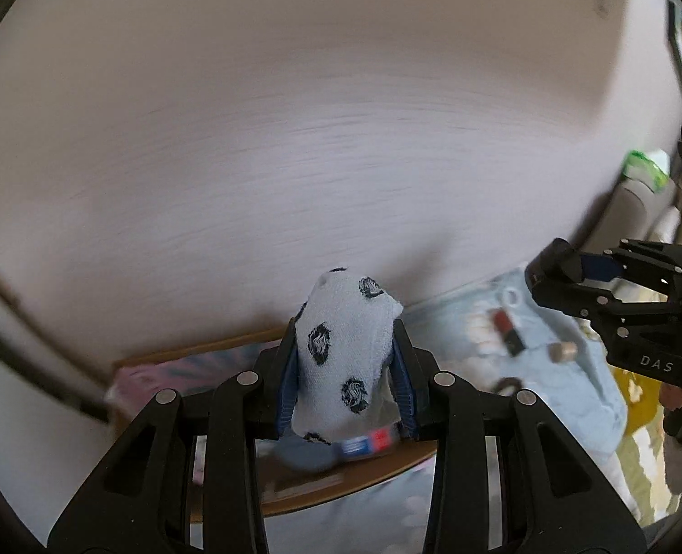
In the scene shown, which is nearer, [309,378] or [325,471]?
[309,378]

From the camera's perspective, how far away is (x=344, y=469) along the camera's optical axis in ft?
0.788

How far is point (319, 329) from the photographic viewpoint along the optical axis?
0.338 feet

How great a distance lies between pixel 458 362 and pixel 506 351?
3.38 inches

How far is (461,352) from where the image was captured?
0.349 m

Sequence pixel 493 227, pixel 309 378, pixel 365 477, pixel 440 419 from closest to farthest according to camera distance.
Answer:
pixel 440 419
pixel 309 378
pixel 365 477
pixel 493 227

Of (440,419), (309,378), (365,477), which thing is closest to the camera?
(440,419)

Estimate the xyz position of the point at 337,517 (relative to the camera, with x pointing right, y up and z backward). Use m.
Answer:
(-0.005, -0.246, -0.207)

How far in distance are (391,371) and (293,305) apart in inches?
8.79

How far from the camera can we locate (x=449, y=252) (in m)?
0.334

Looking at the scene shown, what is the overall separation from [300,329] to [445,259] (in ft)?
0.928

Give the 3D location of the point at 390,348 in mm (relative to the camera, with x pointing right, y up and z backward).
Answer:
(19, -27, -102)

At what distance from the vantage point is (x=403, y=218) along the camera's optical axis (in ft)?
0.902

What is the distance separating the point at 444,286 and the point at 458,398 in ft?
1.113

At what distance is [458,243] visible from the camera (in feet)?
1.071

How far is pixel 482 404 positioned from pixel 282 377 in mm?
62

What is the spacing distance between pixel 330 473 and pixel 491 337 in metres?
0.290

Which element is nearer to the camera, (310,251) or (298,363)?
(298,363)

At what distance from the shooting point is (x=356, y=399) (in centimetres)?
9.4

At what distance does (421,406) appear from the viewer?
0.073 m

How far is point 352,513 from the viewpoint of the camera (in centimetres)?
21.0

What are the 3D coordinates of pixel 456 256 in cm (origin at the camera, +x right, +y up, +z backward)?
(15.2, 2.7, -34.6)

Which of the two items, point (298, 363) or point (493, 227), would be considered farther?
point (493, 227)
